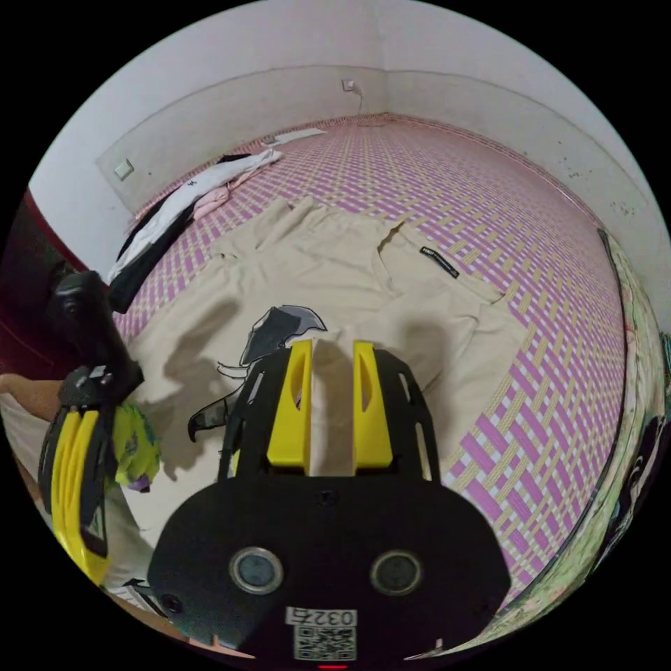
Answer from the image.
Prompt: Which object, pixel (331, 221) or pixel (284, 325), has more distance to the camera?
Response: pixel (331, 221)

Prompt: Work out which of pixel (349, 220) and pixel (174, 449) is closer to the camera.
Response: pixel (174, 449)

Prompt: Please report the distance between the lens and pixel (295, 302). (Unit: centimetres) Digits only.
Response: 26.4

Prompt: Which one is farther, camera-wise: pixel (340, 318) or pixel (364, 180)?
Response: pixel (364, 180)

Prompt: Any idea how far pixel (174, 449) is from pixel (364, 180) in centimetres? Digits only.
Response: 69.7

